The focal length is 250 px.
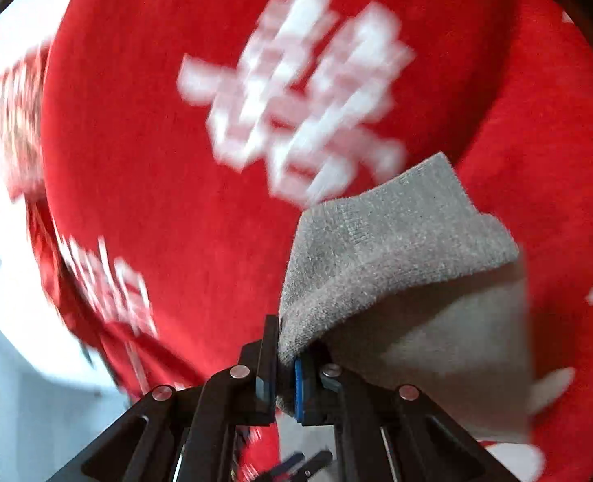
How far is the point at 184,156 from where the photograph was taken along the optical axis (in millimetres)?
235

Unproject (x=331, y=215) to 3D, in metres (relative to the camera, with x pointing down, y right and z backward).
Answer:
(-0.015, 0.020, -0.142)

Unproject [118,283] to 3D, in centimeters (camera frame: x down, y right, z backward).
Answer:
(7.2, -31.8, -35.7)

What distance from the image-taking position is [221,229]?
0.905 feet

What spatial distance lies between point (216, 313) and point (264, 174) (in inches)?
9.13

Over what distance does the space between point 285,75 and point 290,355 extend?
0.204 metres

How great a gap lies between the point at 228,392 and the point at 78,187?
38.7 centimetres

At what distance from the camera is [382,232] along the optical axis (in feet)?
0.385

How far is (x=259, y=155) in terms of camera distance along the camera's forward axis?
8.65 inches

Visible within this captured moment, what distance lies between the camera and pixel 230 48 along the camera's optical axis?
16.6cm

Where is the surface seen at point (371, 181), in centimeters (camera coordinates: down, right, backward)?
(-5.4, 6.7, -21.2)

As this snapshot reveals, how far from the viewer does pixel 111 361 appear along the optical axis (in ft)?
1.867

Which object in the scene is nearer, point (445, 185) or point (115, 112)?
point (445, 185)

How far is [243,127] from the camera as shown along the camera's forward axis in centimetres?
20.9

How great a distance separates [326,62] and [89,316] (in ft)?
2.310

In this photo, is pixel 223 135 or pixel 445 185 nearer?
pixel 445 185

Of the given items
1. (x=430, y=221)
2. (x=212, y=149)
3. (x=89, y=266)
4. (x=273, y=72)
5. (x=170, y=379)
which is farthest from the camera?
(x=170, y=379)

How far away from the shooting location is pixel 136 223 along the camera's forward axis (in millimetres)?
287

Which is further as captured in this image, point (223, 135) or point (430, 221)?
point (223, 135)

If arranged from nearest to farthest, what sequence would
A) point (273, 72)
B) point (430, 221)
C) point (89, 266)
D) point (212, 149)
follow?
point (430, 221)
point (273, 72)
point (212, 149)
point (89, 266)

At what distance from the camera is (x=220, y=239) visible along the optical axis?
11.17 inches

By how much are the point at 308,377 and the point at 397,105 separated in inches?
8.09

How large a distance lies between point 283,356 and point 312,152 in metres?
0.173
